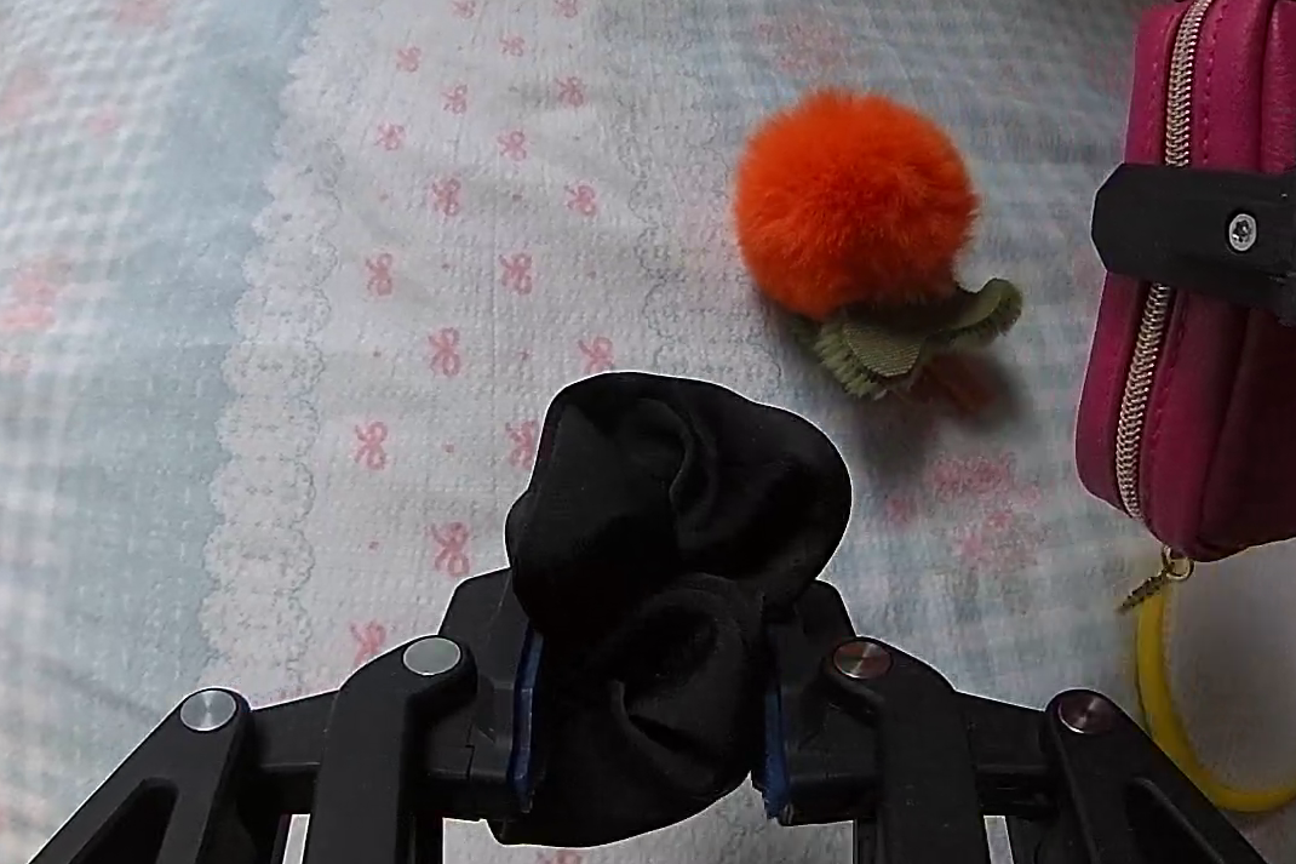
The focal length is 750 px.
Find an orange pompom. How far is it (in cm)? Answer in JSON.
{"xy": [852, 198], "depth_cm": 18.5}
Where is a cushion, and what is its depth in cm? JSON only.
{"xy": [44, 316], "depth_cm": 21.1}
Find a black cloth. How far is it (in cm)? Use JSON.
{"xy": [680, 547], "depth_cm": 8.8}
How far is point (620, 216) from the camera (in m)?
0.24
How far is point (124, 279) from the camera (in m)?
0.22
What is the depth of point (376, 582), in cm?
17.7
